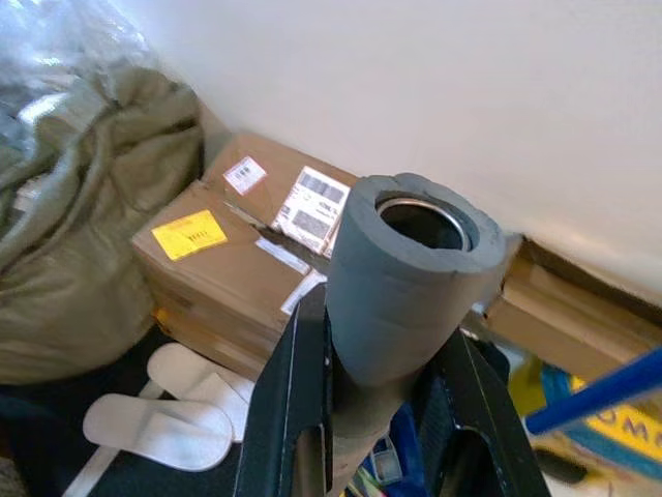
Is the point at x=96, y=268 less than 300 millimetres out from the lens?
no
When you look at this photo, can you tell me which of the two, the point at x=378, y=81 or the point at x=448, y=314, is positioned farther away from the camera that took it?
the point at x=378, y=81
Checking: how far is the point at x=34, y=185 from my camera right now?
539 millimetres
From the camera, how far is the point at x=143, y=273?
667 millimetres
